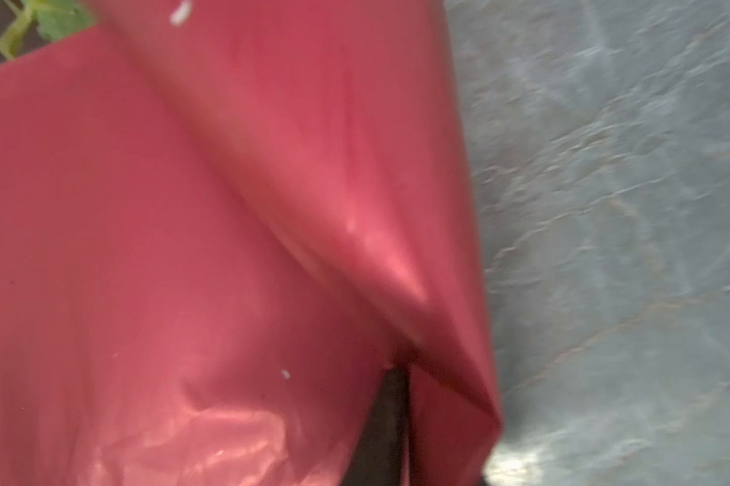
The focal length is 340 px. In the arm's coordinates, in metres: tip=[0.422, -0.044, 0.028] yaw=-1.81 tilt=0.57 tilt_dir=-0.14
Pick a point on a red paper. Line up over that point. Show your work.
Red paper: pixel (109, 241)
Going straight down, the gripper lands at: (413, 368)
Offset right in the image ≈ -0.080 m
Offset up in the image ≈ 0.039 m
Image right, in the arm's axes = (cos(yaw), sin(yaw)) = (cos(-1.81), sin(-1.81)) = (-0.237, -0.972)
Image up, in the arm's axes = (-sin(yaw), cos(yaw)) = (0.972, -0.237)
Move = offset right × image right + offset up × image up = -0.080 × (-0.237, -0.972) + 0.039 × (0.972, -0.237) = (0.057, 0.069) m
Goal = tip + move = (0.422, -0.044) + (0.057, 0.069) = (0.479, 0.025) m
Length of the move = √(0.057² + 0.069²) = 0.089 m
Already lined up (within 0.02 m)? 0.089 ≥ 0.02, so no
